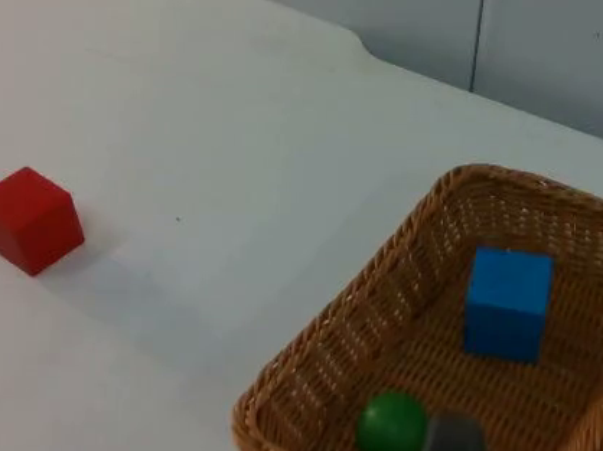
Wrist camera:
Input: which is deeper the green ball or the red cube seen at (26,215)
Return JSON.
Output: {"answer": "red cube"}
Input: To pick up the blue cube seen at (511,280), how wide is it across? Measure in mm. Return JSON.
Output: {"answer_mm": 49}
